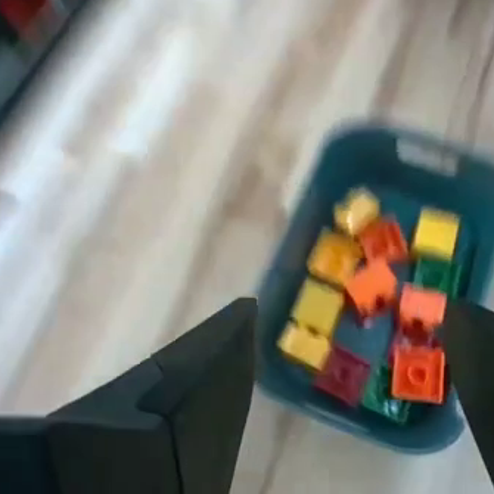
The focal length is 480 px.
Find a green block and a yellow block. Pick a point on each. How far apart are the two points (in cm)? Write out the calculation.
Green block: at (438, 275), depth ≈ 36.0 cm
Yellow block: at (438, 226), depth ≈ 36.5 cm
Offset in the image plane ≈ 3.7 cm
Depth offset = 36.5 - 36.0 = 0.5 cm
Straight-line distance = sqrt(offset in the image plane^2 + depth offset^2) = sqrt(3.7^2 + 0.5^2) = 3.7 cm
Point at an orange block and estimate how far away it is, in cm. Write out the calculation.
Location: (415, 381)
Edge pixels: (416, 399), (419, 346)
Size in pixels = sqrt((419 - 416)^2 + (399 - 346)^2) = 53 px
Actual size ≈ 3.5 cm
Depth = focal length * actual size / size in pixels = 480 * 3.5 / 53 = 31.7 cm
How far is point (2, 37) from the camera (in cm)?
154.1
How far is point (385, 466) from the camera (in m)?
0.336
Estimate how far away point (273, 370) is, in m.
0.335
